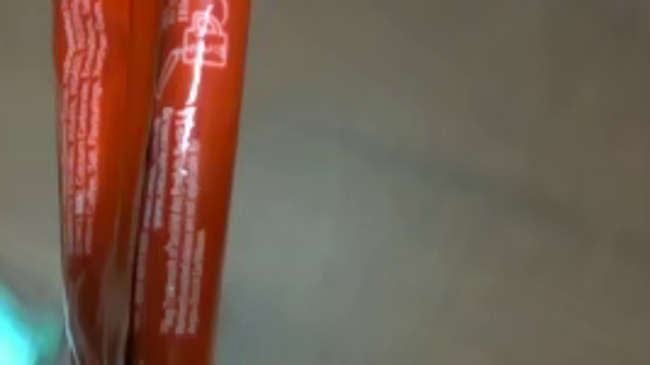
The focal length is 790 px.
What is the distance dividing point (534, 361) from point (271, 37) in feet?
0.533

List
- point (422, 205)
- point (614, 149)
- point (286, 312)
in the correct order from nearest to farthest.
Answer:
point (286, 312) < point (422, 205) < point (614, 149)

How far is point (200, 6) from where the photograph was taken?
87mm

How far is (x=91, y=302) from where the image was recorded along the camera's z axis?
3.45 inches

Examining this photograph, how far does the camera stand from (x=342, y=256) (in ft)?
1.024

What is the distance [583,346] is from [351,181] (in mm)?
111

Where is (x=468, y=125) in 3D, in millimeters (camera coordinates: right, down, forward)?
(54, -22, 334)

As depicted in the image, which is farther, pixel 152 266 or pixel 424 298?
pixel 424 298

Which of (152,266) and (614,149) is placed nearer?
(152,266)

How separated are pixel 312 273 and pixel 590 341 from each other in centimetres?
11.2

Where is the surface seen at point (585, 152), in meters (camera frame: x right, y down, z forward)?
(0.100, -0.011, 0.343)

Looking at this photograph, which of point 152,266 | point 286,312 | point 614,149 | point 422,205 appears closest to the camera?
point 152,266

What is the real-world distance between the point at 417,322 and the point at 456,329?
1.6 centimetres

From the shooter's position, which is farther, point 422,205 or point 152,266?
point 422,205

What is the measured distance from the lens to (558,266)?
1.092 ft

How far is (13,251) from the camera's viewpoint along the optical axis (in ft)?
0.923

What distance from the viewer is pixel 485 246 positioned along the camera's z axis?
32.7 cm

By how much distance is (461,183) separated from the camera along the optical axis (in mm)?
329

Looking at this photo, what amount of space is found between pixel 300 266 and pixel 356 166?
0.045m

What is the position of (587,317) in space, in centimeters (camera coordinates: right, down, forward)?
(10.0, 5.4, 33.2)

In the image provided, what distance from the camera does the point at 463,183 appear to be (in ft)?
1.079

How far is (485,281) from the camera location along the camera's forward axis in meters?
0.324
